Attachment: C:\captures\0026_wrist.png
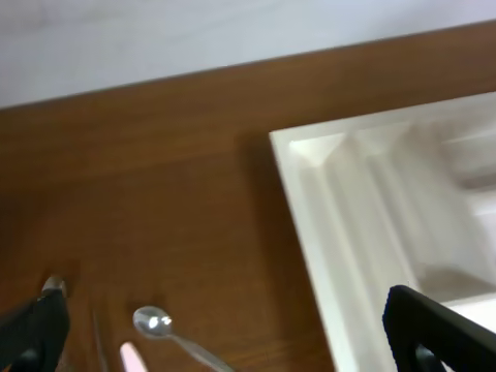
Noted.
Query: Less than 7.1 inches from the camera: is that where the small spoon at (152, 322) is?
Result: no
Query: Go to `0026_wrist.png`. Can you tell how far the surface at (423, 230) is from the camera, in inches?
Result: 15.5 inches
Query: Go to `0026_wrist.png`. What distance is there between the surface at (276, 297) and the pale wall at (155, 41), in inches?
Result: 14.4 inches
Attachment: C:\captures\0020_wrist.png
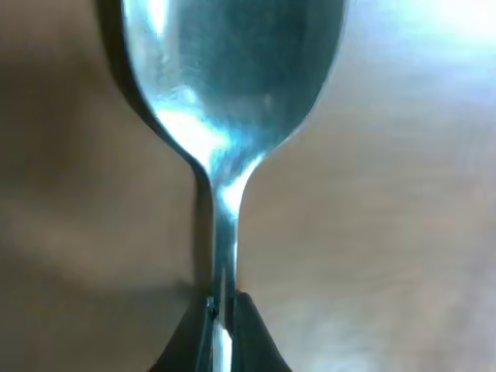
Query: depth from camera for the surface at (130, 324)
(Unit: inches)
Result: 3.9 inches
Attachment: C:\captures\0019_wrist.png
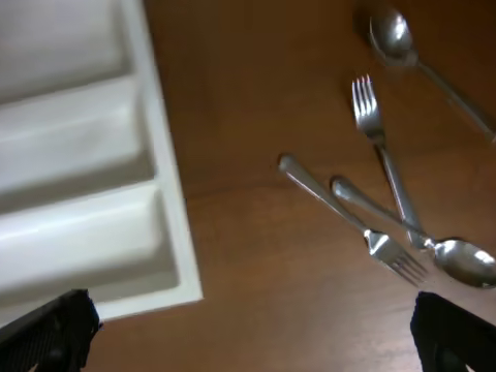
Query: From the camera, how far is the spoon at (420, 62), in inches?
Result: 14.4 inches
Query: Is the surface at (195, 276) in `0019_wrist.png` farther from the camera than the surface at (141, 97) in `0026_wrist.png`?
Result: no
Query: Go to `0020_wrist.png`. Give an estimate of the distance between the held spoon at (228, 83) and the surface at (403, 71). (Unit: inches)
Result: 1.6 inches
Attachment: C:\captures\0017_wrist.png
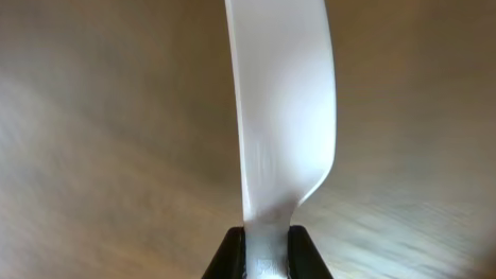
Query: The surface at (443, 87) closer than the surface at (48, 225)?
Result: yes
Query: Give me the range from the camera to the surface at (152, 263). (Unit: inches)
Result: 6.9 inches
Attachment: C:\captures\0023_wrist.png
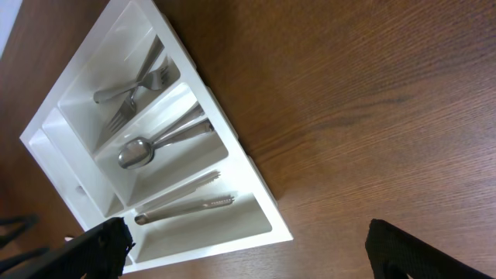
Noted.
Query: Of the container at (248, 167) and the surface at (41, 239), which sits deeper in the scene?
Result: the surface at (41, 239)
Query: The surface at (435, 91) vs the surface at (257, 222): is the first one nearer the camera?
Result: yes
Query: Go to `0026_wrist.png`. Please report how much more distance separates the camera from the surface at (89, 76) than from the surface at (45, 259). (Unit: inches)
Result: 3.5 inches
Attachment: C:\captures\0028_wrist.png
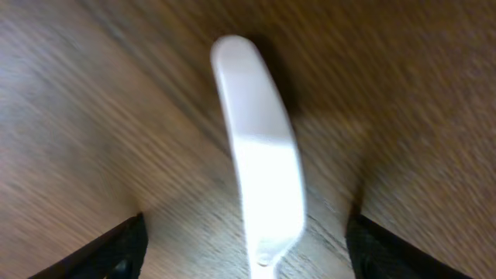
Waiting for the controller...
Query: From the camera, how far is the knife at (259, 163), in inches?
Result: 3.3 inches
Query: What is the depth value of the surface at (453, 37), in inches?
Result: 2.8 inches
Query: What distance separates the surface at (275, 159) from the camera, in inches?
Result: 3.3 inches
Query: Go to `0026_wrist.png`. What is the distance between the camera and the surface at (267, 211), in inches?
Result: 16.1 inches
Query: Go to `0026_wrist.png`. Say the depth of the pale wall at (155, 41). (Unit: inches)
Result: 17.8 inches
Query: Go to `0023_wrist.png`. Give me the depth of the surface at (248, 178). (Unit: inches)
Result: 11.0 inches
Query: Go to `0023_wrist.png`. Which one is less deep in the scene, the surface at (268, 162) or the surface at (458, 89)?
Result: the surface at (458, 89)
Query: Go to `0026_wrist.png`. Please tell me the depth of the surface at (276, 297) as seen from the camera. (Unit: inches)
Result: 14.4 inches
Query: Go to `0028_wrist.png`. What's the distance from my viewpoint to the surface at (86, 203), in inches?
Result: 3.6 inches
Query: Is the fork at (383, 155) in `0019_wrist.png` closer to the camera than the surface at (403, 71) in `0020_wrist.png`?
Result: no
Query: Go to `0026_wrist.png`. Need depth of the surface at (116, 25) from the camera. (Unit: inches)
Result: 16.4 inches
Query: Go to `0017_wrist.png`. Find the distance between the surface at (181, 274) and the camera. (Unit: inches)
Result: 7.0 inches
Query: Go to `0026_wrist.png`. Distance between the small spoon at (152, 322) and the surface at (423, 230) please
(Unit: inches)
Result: 12.5 inches
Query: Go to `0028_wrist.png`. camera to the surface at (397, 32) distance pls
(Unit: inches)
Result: 2.7 inches
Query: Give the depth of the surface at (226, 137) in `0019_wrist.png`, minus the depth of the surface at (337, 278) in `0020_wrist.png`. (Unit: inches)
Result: 10.4 inches
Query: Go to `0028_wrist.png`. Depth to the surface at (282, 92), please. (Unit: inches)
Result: 3.0 inches
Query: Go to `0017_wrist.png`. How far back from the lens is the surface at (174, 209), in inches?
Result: 6.3 inches
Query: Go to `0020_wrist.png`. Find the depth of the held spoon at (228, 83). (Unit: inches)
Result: 2.9 inches
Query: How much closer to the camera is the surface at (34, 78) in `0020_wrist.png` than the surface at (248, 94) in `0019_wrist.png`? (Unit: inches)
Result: 11.6 inches
